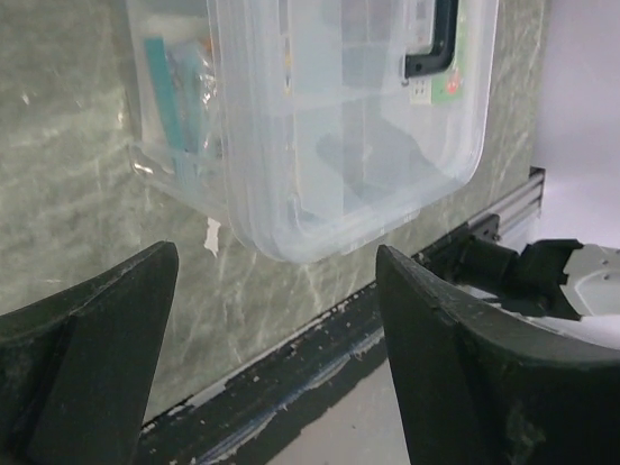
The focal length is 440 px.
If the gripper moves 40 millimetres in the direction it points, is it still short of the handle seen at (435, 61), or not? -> Yes
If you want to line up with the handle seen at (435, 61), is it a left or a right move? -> Right
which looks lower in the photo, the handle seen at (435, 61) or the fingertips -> The fingertips
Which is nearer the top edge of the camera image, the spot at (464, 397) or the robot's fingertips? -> The robot's fingertips
